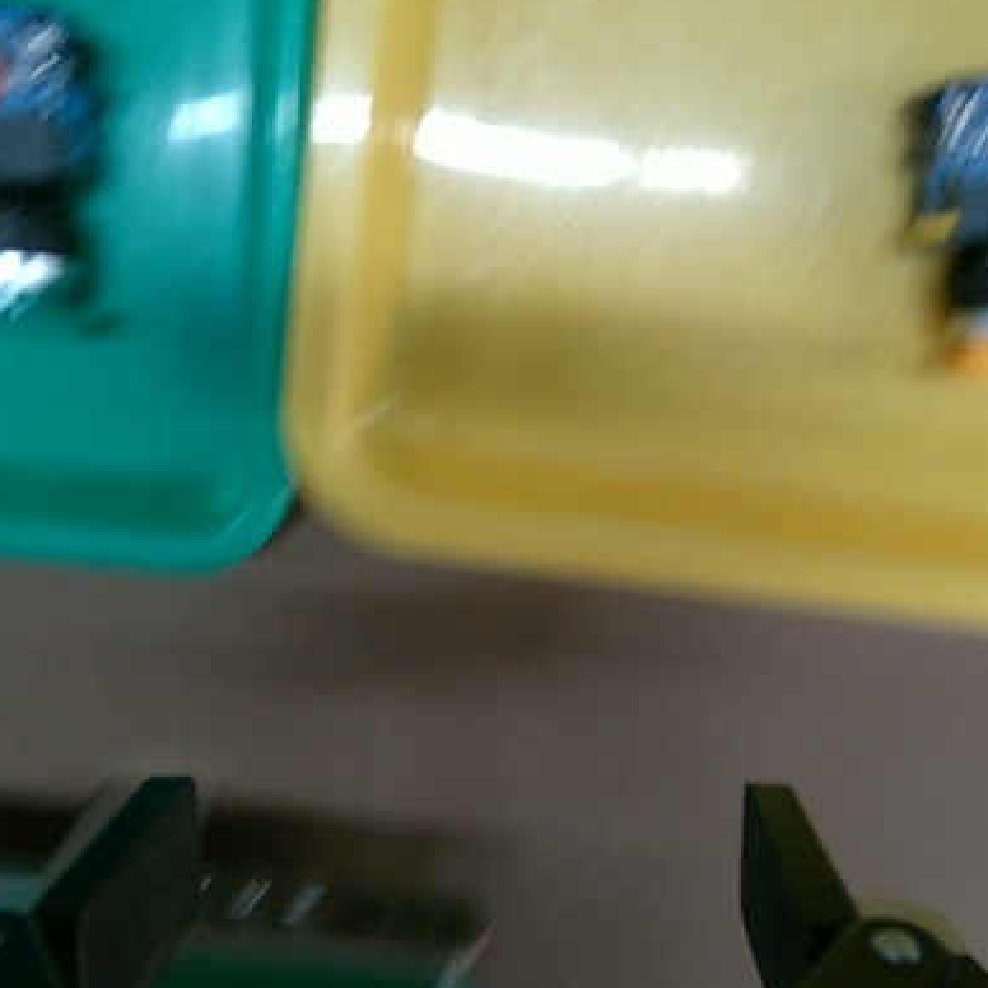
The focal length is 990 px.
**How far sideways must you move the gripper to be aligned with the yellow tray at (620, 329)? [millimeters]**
right: 34 millimetres

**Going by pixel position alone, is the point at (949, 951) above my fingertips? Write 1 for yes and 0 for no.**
0

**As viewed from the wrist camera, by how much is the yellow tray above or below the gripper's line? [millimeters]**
up: 81 millimetres

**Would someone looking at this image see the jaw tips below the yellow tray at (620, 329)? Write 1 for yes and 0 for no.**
1

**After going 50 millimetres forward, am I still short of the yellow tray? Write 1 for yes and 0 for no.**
1

